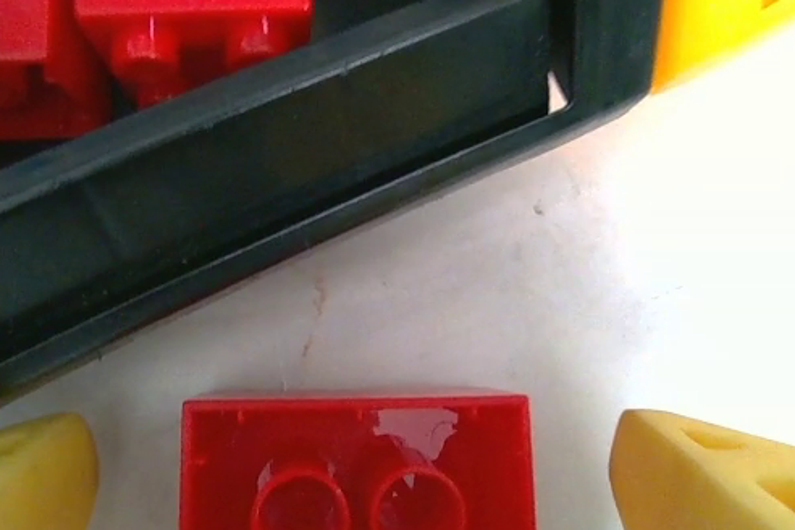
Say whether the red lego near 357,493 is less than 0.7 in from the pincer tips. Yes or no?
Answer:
yes
